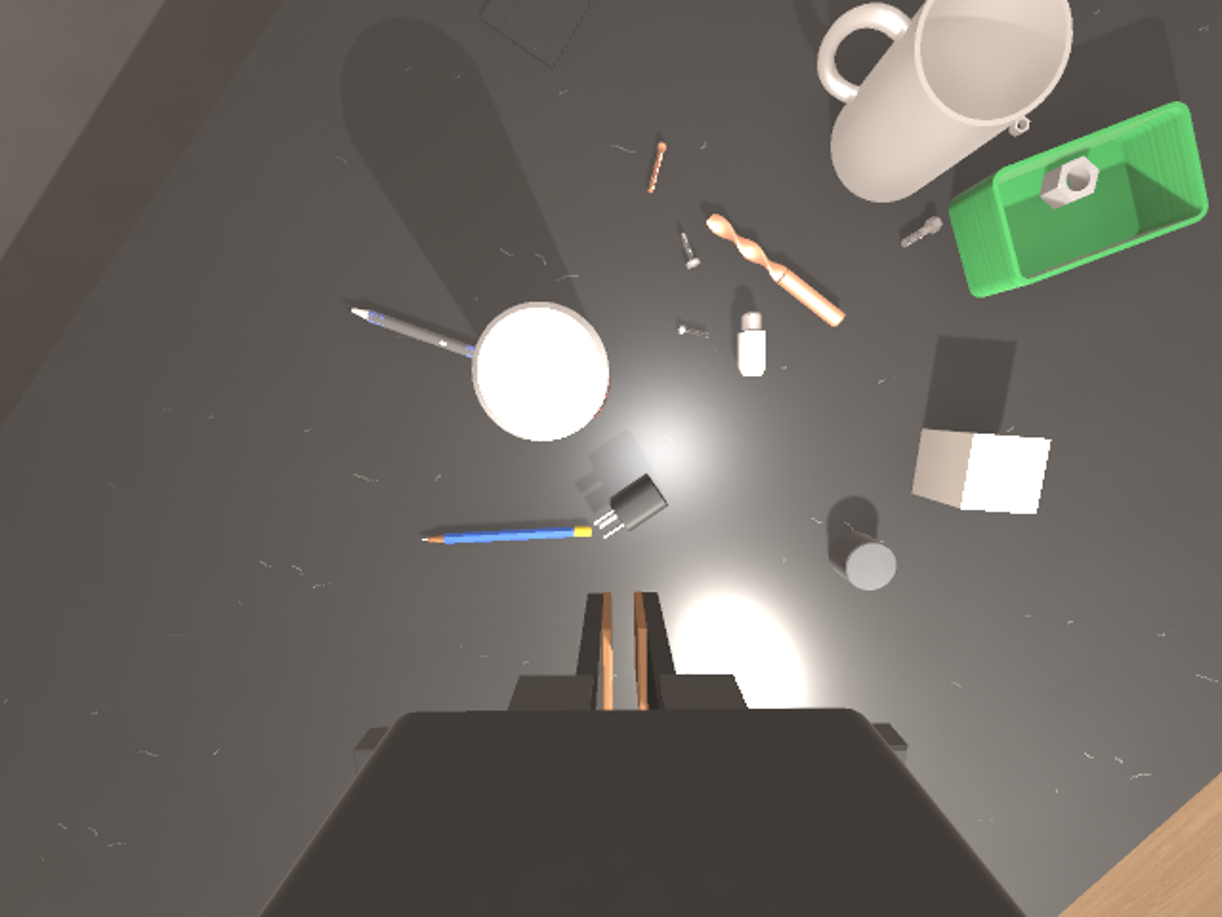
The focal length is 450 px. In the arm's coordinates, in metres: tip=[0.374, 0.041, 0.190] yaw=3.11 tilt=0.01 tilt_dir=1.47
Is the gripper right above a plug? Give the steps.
Plug: at (632, 505)
Going straight down, the gripper lands at: (618, 485)
Offset right in the picture ≈ 0.010 m
Offset up in the picture ≈ -0.009 m
Picture right, in the arm's axes = (cos(yaw), sin(yaw)) = (cos(3.11), sin(3.11)) = (-1.000, 0.032)
Picture up, in the arm's axes = (-sin(yaw), cos(yaw)) = (-0.032, -1.000)
Move = offset right * picture right + offset up * picture up = 0.010 * (-1.000, 0.032) + (-0.009) * (-0.032, -1.000) = (-0.010, 0.009) m
New position = tip + move = (0.374, 0.041) + (-0.010, 0.009) = (0.364, 0.050) m
Distance to move = sqrt((-0.010)^2 + 0.009^2) = 0.013 m
Lined up (within 0.02 m)? 0.013 < 0.02, so yes
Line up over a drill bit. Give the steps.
Drill bit: at (778, 272)
Going straight down, the gripper lands at: (618, 485)
Offset right in the picture ≈ 0.118 m
Offset up in the picture ≈ 0.158 m
Picture right, in the arm's axes = (cos(yaw), sin(yaw)) = (cos(3.11), sin(3.11)) = (-1.000, 0.032)
Picture up, in the arm's axes = (-sin(yaw), cos(yaw)) = (-0.032, -1.000)
Move = offset right * picture right + offset up * picture up = 0.118 * (-1.000, 0.032) + 0.158 * (-0.032, -1.000) = (-0.123, -0.154) m
New position = tip + move = (0.374, 0.041) + (-0.123, -0.154) = (0.251, -0.113) m
Distance to move = sqrt((-0.123)^2 + (-0.154)^2) = 0.197 m
Already lined up (within 0.02 m)? 0.197 >= 0.02, so no
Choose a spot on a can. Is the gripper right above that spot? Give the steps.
Can: at (541, 371)
Going straight down, the gripper lands at: (618, 485)
Offset right in the picture ≈ -0.041 m
Offset up in the picture ≈ 0.082 m
Picture right, in the arm's axes = (cos(yaw), sin(yaw)) = (cos(3.11), sin(3.11)) = (-1.000, 0.032)
Picture up, in the arm's axes = (-sin(yaw), cos(yaw)) = (-0.032, -1.000)
Move = offset right * picture right + offset up * picture up = -0.041 * (-1.000, 0.032) + 0.082 * (-0.032, -1.000) = (0.038, -0.083) m
New position = tip + move = (0.374, 0.041) + (0.038, -0.083) = (0.412, -0.042) m
Distance to move = sqrt(0.038^2 + (-0.083)^2) = 0.091 m
Lined up (within 0.02 m)? 0.091 >= 0.02, so no
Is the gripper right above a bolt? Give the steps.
Bolt: at (692, 260)
Going straight down, the gripper lands at: (618, 485)
Offset right in the picture ≈ 0.055 m
Offset up in the picture ≈ 0.167 m
Picture right, in the arm's axes = (cos(yaw), sin(yaw)) = (cos(3.11), sin(3.11)) = (-1.000, 0.032)
Picture up, in the arm's axes = (-sin(yaw), cos(yaw)) = (-0.032, -1.000)
Move = offset right * picture right + offset up * picture up = 0.055 * (-1.000, 0.032) + 0.167 * (-0.032, -1.000) = (-0.060, -0.165) m
New position = tip + move = (0.374, 0.041) + (-0.060, -0.165) = (0.314, -0.124) m
Distance to move = sqrt((-0.060)^2 + (-0.165)^2) = 0.176 m
Lined up (within 0.02 m)? 0.176 >= 0.02, so no
